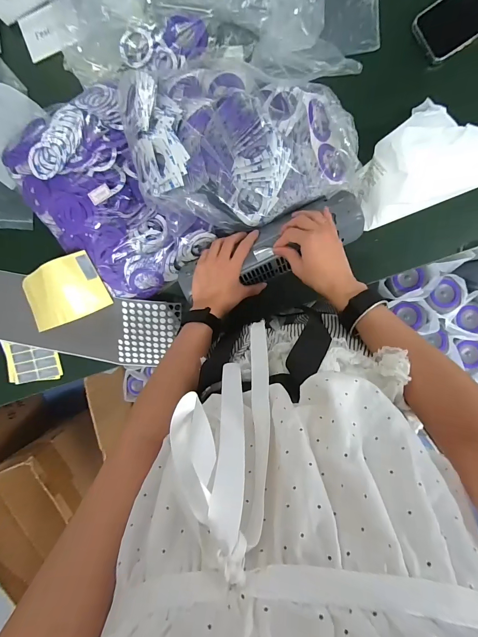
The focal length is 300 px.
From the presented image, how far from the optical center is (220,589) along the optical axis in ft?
0.504

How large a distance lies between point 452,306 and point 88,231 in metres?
0.739

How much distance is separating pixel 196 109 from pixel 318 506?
1.644 ft

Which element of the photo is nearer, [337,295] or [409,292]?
[337,295]

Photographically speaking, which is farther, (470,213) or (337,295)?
(470,213)

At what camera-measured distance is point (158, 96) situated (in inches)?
16.97

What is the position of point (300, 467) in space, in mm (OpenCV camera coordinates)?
(38, 93, 184)

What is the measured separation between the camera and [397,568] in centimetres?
14.4

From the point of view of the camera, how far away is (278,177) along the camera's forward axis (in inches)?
17.58

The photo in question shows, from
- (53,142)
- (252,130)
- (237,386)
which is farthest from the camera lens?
(53,142)

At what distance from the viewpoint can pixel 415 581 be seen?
141 millimetres

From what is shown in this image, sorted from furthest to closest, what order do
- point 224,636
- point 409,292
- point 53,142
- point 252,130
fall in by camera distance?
point 409,292 > point 53,142 > point 252,130 > point 224,636

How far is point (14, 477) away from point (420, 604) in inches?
53.51

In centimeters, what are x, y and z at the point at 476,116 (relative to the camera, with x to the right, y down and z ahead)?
(40.6, -34.5, 50.7)

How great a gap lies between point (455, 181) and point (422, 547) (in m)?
0.524

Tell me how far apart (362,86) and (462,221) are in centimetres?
30.6

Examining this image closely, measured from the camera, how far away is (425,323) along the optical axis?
0.647 meters

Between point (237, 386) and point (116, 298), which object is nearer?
point (237, 386)

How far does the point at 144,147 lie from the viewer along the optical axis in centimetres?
43.2

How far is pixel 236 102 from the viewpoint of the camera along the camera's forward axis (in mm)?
451

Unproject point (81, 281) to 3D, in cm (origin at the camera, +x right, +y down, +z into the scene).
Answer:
(-27.6, -6.4, 51.9)

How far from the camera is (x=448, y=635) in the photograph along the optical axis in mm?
125

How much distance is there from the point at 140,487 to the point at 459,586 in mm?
207
